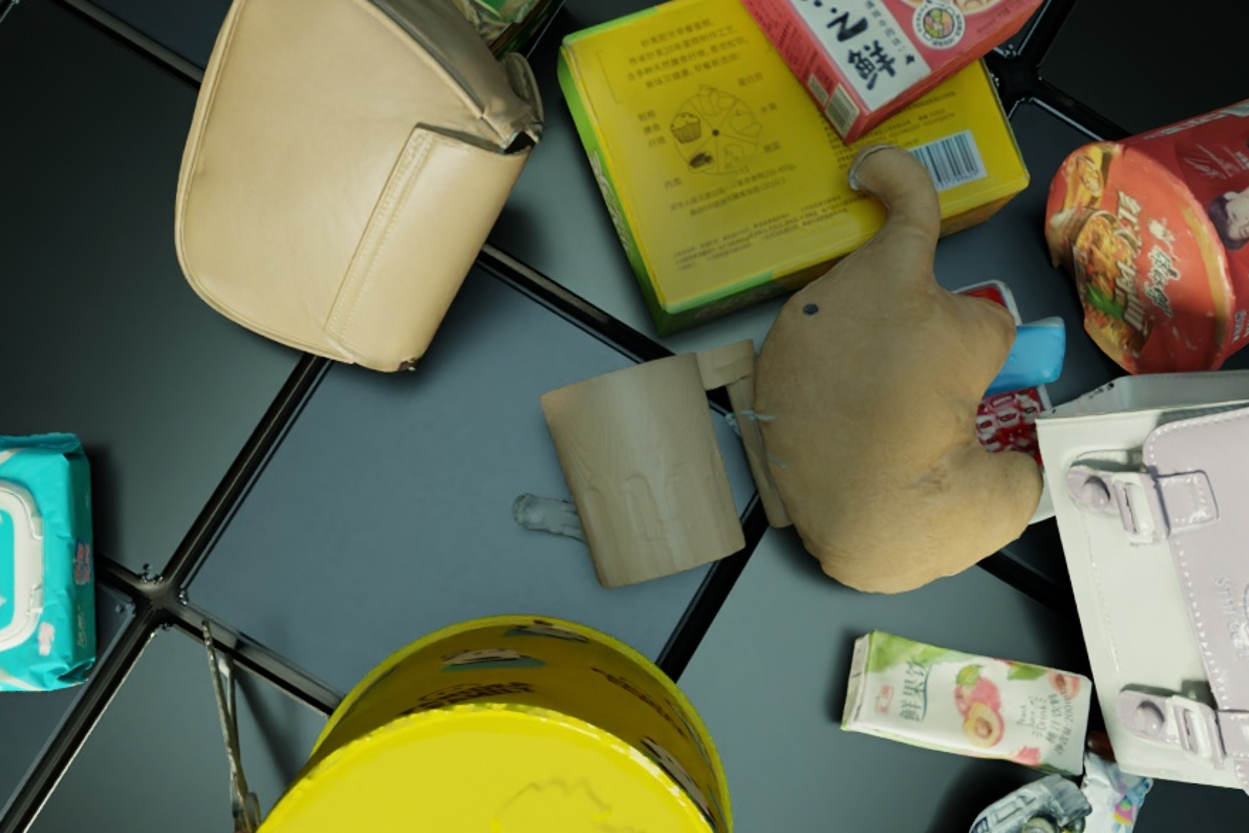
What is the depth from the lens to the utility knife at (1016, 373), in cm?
70.6
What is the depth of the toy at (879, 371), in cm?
65.5
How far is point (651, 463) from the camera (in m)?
0.636
